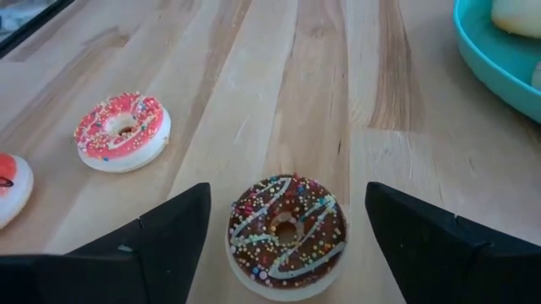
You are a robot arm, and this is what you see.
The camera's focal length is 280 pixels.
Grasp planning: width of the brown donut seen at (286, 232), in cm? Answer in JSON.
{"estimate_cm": 4.4}

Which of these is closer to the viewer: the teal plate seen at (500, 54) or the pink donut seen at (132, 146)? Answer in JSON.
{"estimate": "pink donut"}

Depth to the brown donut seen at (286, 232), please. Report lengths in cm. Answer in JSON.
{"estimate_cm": 11.3}

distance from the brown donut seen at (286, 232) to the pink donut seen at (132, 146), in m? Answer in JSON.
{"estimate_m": 0.085}

